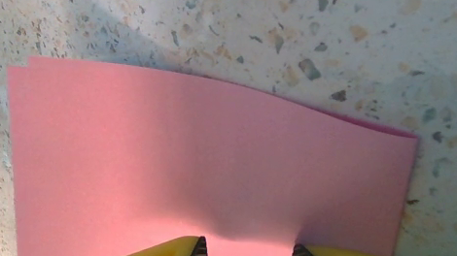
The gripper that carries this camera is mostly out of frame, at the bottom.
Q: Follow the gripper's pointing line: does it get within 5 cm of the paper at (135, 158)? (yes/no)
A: Yes
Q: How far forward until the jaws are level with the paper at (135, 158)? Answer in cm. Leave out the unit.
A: 2.2
